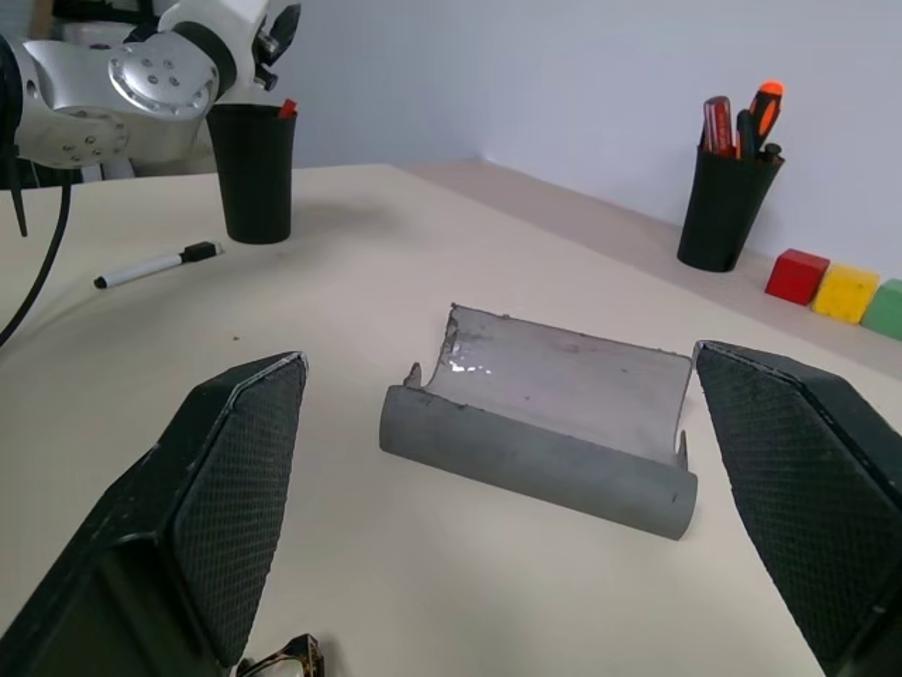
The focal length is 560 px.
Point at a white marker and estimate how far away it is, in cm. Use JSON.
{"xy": [205, 250], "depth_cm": 47.2}
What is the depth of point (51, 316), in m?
0.366
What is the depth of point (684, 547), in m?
0.246
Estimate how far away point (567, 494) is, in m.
0.258
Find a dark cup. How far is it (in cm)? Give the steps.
Position in the image: (709, 236)
Edge pixels: (717, 271), (739, 160)
Apparent size = sqrt((739 - 717)**2 + (271 - 160)**2) = 113 px
Physical size ~ 11.2 cm
Depth = focal length * physical size / apparent size = 560 * 11.2 / 113 = 55.5 cm
